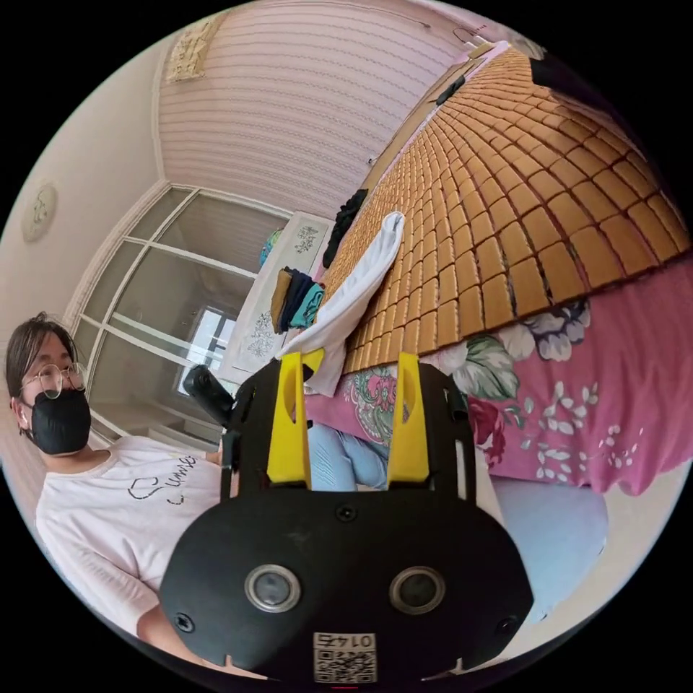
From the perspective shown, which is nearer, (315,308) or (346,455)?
(346,455)

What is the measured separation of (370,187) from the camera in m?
0.88

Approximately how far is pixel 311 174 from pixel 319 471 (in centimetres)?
208.8

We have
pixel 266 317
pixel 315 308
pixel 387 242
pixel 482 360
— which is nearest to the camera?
pixel 482 360

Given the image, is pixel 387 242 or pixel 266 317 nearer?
pixel 387 242

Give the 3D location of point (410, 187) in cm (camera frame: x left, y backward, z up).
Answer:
(-12.8, -32.1, 33.8)

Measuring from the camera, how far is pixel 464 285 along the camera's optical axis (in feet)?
0.44

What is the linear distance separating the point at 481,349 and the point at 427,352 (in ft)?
0.16

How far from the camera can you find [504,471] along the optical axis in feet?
0.26

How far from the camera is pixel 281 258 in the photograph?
1596 mm

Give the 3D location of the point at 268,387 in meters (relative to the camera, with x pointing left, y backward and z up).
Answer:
(0.036, -0.087, -0.016)

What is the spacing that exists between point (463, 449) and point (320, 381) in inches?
10.89

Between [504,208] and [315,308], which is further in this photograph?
[315,308]

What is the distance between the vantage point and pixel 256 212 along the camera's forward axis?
1720 millimetres

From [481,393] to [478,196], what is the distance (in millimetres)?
175

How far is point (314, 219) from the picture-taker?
5.846ft

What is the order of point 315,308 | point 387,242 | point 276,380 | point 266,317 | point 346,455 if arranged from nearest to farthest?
point 276,380 < point 387,242 < point 346,455 < point 315,308 < point 266,317

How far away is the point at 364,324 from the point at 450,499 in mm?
274

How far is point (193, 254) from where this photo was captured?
4.431 feet

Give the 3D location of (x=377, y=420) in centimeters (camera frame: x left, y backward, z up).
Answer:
(-3.2, -21.4, -7.5)

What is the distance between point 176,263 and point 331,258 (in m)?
1.44

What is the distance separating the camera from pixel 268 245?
70.51 inches

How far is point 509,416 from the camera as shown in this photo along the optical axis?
87 mm
